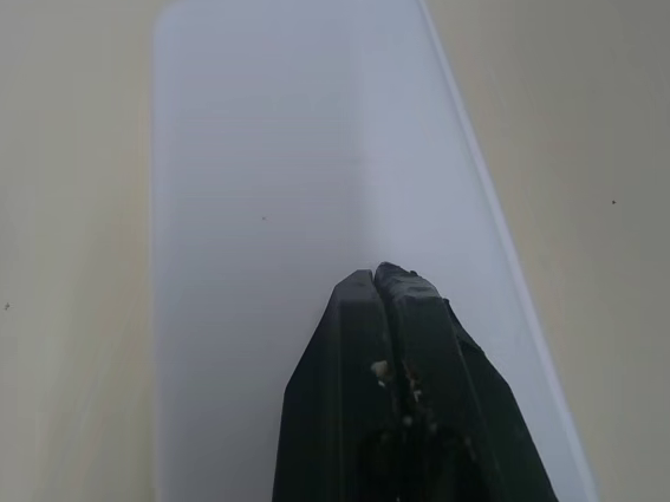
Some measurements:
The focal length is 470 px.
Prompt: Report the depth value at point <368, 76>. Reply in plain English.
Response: I'd estimate 120 mm.

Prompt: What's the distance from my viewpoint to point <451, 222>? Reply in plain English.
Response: Maybe 106 mm.

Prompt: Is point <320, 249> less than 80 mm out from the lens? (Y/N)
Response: N

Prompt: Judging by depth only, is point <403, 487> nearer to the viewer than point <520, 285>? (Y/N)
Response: Y

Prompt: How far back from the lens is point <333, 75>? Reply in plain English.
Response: Roughly 120 mm.

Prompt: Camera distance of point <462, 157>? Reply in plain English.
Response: Estimated at 114 mm.

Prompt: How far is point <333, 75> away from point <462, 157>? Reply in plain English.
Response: Roughly 39 mm.

